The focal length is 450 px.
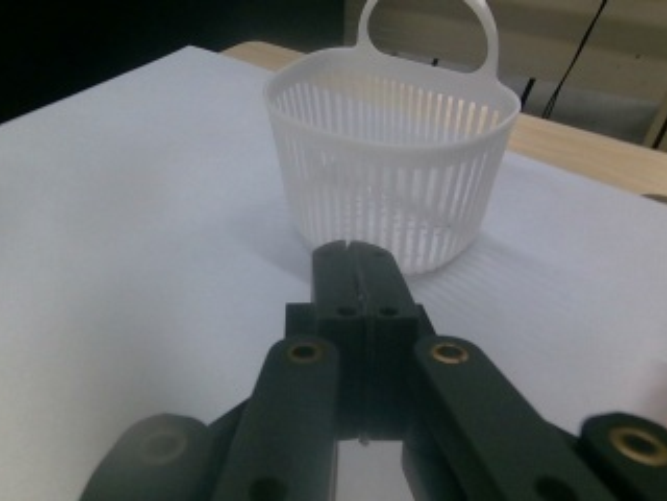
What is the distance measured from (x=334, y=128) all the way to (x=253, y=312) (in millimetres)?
139

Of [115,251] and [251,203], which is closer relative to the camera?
[115,251]

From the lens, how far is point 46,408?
222 mm

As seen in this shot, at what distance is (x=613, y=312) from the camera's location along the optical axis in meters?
0.245

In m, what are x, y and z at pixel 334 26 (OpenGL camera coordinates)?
(0.001, 0.644, -1.298)

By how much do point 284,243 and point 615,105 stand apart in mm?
1379

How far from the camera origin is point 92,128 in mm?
438

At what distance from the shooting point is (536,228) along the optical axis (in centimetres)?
29.6

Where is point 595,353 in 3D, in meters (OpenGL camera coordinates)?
(0.128, -0.051, -0.228)

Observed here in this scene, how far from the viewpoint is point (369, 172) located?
0.714 feet

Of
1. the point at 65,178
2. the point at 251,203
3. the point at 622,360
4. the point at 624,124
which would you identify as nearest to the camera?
the point at 622,360

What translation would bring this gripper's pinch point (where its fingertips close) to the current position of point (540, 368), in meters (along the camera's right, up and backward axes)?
(0.098, -0.051, -0.111)

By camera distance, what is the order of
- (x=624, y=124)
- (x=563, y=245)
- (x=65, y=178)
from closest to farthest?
(x=563, y=245)
(x=65, y=178)
(x=624, y=124)

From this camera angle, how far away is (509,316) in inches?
9.73

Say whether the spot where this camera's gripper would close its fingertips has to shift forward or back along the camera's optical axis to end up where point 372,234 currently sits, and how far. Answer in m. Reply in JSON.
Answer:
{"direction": "forward", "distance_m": 0.134}

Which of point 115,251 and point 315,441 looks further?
point 115,251

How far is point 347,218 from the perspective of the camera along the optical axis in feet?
0.812

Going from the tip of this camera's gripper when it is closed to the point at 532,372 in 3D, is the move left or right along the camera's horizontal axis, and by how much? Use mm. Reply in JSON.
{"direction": "right", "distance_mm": 93}

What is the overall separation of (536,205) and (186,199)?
0.251 metres

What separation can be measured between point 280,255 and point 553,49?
52.03 inches

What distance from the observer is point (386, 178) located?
0.713 ft

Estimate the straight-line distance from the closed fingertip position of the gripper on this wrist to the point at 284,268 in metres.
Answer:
0.173

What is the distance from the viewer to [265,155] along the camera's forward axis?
0.378 metres

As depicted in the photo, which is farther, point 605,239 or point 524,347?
point 605,239

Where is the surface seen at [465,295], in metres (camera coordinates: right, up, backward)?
(0.074, -0.025, -0.259)

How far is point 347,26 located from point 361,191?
132.1 centimetres

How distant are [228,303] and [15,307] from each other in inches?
5.41
